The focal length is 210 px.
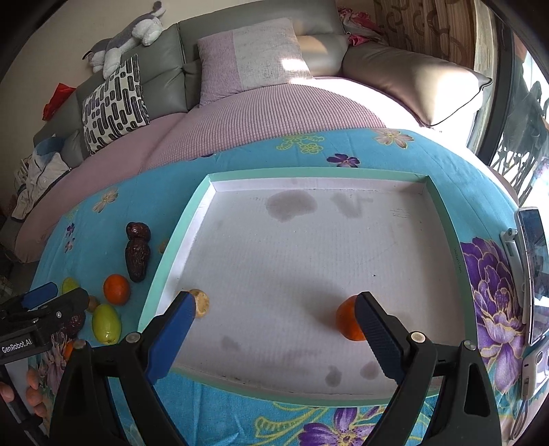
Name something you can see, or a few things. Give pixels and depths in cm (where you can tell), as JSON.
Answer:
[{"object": "tan fruit", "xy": [201, 302], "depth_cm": 17.5}, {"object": "phone", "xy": [534, 274]}, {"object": "orange", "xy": [347, 323], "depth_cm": 13.6}, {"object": "white tray", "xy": [309, 173], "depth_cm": 24.1}]

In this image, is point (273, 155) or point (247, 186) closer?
point (247, 186)

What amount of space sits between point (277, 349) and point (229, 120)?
1.565ft

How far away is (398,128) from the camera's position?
369 millimetres

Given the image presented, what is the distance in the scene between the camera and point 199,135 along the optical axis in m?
0.43

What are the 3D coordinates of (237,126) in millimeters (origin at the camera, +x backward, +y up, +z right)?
(-417, 243, -79)

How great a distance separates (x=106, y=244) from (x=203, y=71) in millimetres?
695

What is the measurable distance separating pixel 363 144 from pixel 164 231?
333 millimetres

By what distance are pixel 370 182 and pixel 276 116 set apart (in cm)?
29.3

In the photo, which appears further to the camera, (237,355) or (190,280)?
(190,280)

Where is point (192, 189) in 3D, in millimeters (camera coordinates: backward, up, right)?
(-307, 73, -127)

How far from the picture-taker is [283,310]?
6.87 inches

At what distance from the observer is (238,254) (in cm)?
21.6

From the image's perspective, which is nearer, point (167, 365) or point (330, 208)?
point (167, 365)

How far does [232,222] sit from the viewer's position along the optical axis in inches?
9.62

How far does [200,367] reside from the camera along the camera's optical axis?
0.503 ft

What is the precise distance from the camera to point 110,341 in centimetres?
16.1

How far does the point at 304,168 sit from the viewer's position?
240 mm
